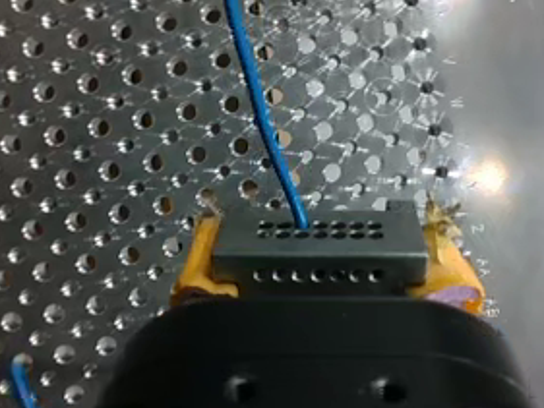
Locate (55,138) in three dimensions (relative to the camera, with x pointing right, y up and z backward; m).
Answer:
(-0.097, 0.030, -0.271)

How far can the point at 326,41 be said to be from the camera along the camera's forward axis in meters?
0.262

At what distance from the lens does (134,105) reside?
0.268 m

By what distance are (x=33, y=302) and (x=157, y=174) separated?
8.3 centimetres

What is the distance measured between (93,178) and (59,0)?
79mm

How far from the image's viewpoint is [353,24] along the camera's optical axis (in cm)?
26.1

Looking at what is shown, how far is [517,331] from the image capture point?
10.75 inches

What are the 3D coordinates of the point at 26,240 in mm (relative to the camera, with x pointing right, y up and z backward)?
(-112, -17, -276)

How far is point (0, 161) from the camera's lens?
272 millimetres

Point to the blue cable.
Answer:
(262, 111)

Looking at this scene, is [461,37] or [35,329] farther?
[35,329]

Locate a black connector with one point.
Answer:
[316,238]

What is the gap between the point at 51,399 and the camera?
0.284m

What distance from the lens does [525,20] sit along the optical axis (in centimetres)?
25.8

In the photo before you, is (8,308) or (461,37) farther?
(8,308)

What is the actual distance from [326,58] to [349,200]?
0.066 meters

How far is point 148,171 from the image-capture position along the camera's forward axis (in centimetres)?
27.1

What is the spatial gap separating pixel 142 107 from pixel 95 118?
2.1 centimetres
